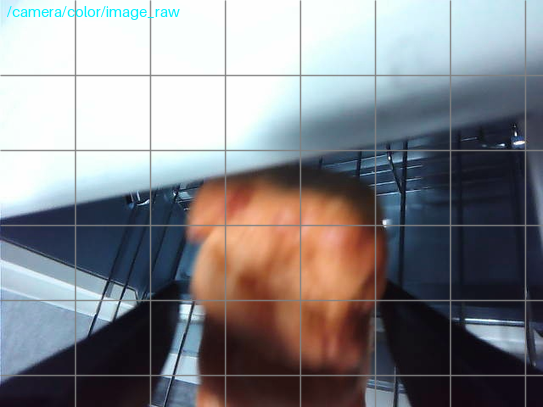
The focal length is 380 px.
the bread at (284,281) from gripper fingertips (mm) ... 30
